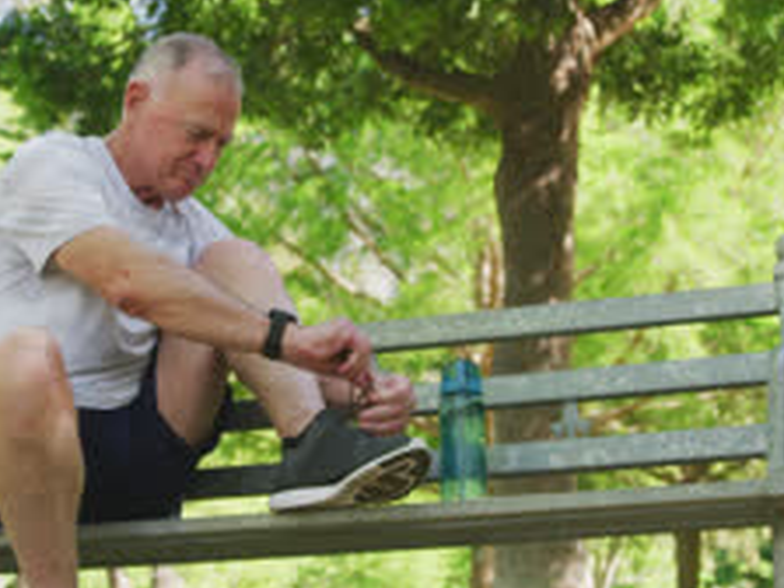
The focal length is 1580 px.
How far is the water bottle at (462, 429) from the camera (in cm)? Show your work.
Opposite edges: (462, 357), (462, 499)
Real size ≈ 35.7 cm
Size in pixels = 499 − 357 = 142 px
Depth = focal length × real size / size in pixels = 1580 × 35.7 / 142 = 397.2 cm
